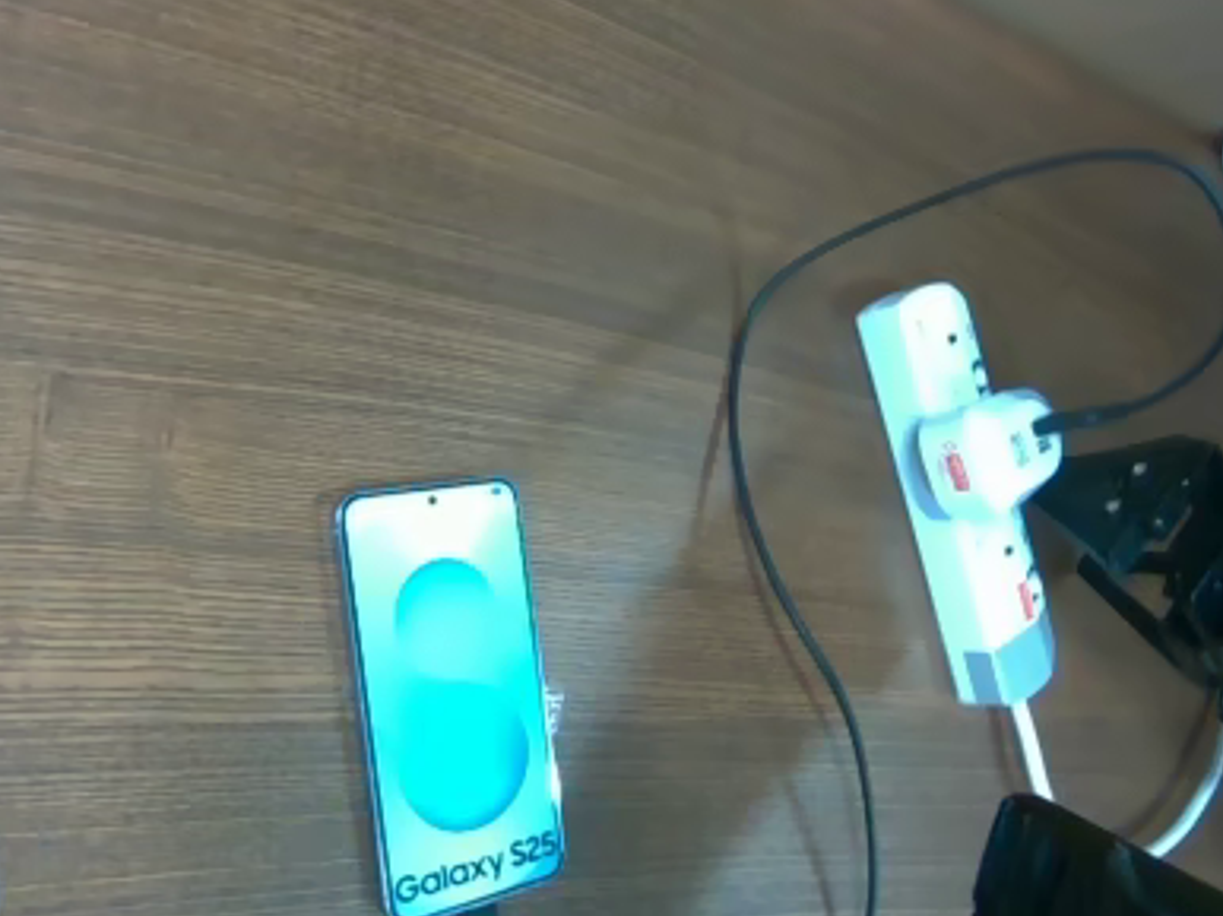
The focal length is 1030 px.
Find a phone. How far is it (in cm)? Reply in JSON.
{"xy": [441, 619], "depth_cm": 36.1}
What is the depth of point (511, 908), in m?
0.372
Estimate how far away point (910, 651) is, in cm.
49.6
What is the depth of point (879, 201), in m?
0.516
